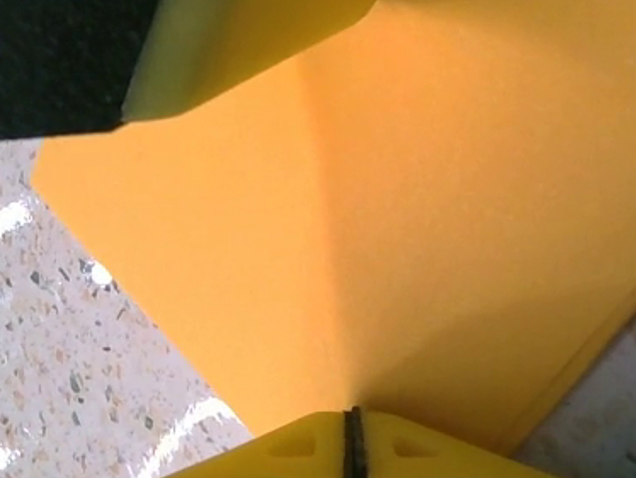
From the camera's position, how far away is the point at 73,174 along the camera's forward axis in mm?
127

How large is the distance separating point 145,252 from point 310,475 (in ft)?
0.193

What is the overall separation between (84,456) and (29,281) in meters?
0.038

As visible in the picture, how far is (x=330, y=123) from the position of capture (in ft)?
0.298

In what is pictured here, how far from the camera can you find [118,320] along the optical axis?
4.96 inches

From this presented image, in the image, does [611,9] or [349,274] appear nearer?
[611,9]

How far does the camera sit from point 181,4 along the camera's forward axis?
0.047 metres

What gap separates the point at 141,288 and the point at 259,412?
31 millimetres

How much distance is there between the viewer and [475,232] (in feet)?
0.267

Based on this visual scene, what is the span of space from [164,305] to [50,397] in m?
0.045

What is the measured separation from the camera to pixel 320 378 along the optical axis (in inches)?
3.92

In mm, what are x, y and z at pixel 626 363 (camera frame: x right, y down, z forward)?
(34, 14, 73)

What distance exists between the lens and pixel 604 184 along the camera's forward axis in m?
0.071

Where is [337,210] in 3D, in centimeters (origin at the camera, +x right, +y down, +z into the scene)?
(0.3, -0.4, 9.3)

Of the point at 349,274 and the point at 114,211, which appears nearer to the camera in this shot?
the point at 349,274

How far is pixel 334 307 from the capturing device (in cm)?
9.6

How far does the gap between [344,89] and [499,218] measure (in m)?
0.027

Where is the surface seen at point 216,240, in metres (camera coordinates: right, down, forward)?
(-0.016, 0.000, 0.108)

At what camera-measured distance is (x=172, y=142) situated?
11.0 centimetres

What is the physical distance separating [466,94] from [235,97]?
37 millimetres

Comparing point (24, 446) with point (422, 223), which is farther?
point (24, 446)

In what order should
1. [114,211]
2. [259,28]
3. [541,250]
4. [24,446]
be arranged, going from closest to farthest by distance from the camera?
[259,28] → [541,250] → [114,211] → [24,446]

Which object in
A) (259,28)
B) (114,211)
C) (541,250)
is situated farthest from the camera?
(114,211)
